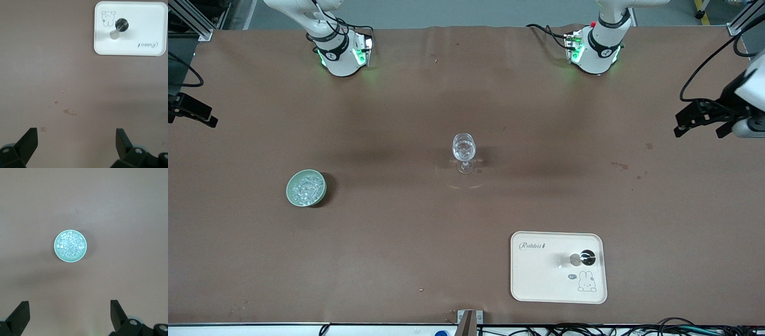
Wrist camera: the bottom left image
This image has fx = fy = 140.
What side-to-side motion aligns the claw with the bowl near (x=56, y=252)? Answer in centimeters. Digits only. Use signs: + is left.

8.1

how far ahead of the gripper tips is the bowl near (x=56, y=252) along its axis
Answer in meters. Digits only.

0.417

